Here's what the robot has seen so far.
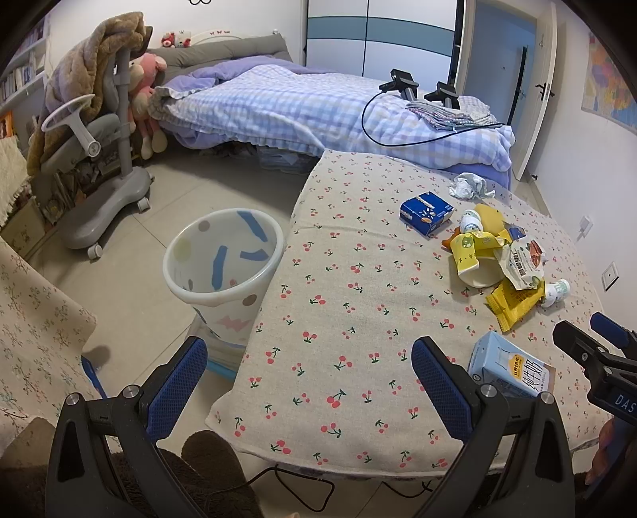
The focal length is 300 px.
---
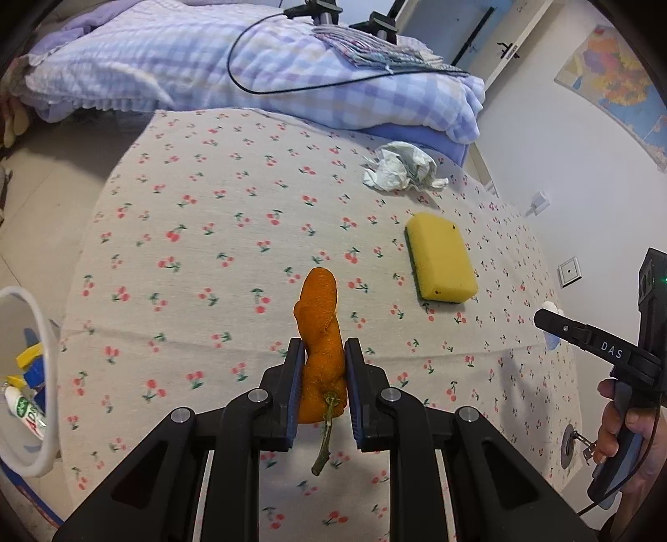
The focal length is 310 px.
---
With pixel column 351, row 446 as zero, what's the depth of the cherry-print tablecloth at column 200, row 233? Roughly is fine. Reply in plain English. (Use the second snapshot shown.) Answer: How much farther the cherry-print tablecloth at column 200, row 233 is than pixel column 351, row 446 from the camera: 4 cm.
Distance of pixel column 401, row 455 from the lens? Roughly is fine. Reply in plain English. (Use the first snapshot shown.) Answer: The range from the camera to pixel column 401, row 455 is 16 cm.
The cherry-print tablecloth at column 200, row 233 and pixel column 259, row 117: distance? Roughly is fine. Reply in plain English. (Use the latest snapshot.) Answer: The straight-line distance between the cherry-print tablecloth at column 200, row 233 and pixel column 259, row 117 is 21 cm.
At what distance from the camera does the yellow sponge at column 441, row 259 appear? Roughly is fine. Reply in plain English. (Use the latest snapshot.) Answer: The yellow sponge at column 441, row 259 is at a depth of 22 cm.
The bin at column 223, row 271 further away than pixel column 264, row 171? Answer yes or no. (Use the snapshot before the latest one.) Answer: No.
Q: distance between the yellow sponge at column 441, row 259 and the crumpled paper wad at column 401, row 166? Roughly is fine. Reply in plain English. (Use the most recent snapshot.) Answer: The vector from the yellow sponge at column 441, row 259 to the crumpled paper wad at column 401, row 166 has a length of 13 cm.
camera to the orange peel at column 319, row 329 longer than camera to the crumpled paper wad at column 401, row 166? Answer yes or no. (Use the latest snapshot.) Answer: No.
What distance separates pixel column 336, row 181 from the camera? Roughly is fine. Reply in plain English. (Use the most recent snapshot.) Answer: Pixel column 336, row 181 is at a depth of 27 cm.
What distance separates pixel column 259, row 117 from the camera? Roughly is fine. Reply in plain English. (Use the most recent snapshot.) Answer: The distance from the camera to pixel column 259, row 117 is 29 cm.
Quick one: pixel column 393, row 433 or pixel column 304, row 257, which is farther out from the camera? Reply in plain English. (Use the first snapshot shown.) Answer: Between pixel column 393, row 433 and pixel column 304, row 257, the one that lies farther from the camera is pixel column 304, row 257.
